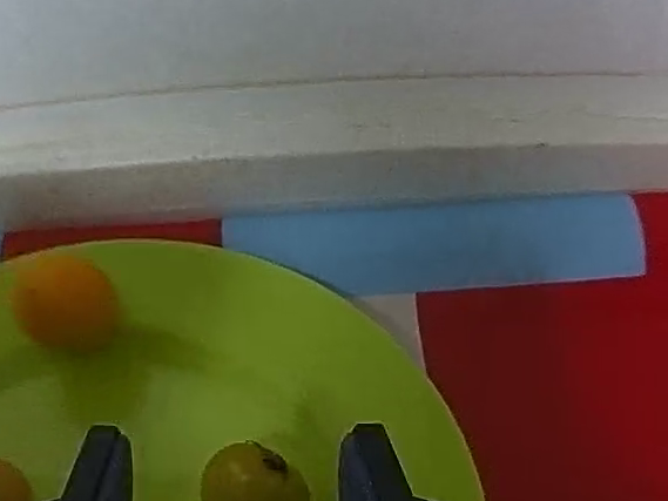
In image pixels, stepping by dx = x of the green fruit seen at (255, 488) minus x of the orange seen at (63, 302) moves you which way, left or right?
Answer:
right
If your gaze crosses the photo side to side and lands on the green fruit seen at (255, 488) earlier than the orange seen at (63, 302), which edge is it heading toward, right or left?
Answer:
left
